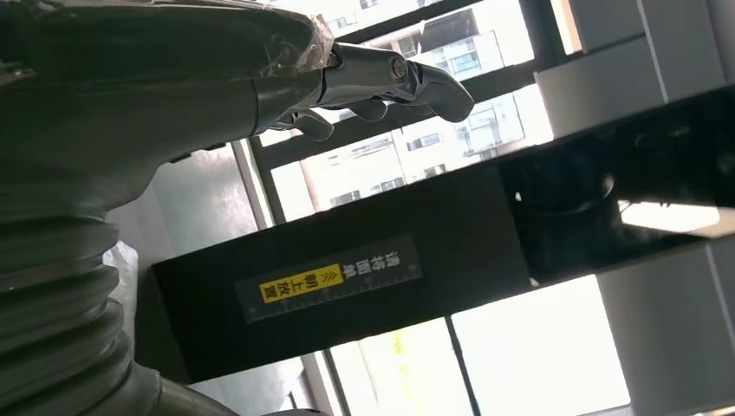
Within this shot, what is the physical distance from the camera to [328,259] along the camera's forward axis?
402 mm

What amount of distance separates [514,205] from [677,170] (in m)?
0.154

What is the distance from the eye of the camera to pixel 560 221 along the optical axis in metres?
0.369

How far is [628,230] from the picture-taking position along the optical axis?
36.1cm

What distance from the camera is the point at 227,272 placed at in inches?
16.47

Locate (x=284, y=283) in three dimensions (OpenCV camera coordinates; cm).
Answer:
(-9.1, 8.1, 41.0)

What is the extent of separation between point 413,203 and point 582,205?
6.54 inches

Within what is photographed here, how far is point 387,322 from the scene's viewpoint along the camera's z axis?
398mm

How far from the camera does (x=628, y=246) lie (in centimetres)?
36.1

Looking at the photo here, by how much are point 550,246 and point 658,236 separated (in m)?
0.100

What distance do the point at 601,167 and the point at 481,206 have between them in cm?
12.0

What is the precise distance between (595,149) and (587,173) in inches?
0.97

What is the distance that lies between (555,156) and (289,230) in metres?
0.282

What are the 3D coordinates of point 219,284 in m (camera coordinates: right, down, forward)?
(-0.167, 0.084, 0.420)

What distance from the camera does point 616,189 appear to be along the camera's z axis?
0.360 m

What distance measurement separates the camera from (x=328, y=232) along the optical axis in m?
0.400

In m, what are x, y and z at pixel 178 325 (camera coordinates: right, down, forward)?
(-0.219, 0.133, 0.429)

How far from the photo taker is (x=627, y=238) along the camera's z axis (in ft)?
1.186
